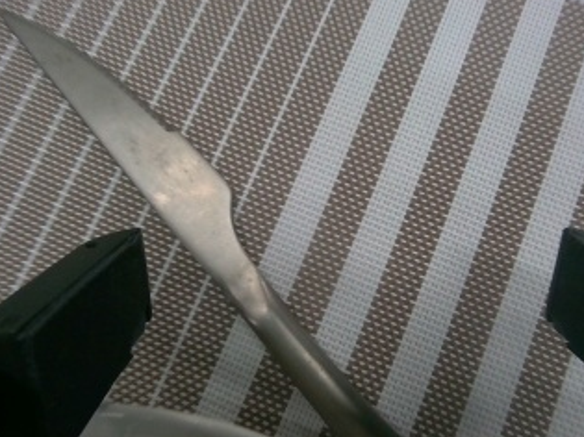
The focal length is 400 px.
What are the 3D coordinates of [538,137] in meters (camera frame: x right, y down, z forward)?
(0.075, -0.024, 0.118)

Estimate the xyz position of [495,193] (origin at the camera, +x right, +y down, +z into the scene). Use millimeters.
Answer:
(61, -7, 117)

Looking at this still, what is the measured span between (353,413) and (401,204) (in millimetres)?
60

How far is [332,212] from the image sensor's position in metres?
0.119

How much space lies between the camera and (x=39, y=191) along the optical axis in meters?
0.125

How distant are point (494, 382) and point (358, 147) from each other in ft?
0.252

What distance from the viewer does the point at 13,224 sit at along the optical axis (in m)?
0.124

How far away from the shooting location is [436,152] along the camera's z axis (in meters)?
0.119

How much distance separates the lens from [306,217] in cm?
11.9

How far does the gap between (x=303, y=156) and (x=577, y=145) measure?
8.3cm

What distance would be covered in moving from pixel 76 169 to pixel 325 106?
78 millimetres

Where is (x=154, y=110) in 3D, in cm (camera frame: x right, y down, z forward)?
(-4.3, -3.4, 12.7)

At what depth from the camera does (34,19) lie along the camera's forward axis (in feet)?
0.440

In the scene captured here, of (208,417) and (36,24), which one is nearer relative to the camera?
(208,417)

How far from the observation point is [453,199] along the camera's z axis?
0.384 feet

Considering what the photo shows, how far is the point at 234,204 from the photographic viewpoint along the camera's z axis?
0.397ft

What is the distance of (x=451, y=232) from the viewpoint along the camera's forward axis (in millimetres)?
116

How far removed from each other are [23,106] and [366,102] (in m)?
0.108
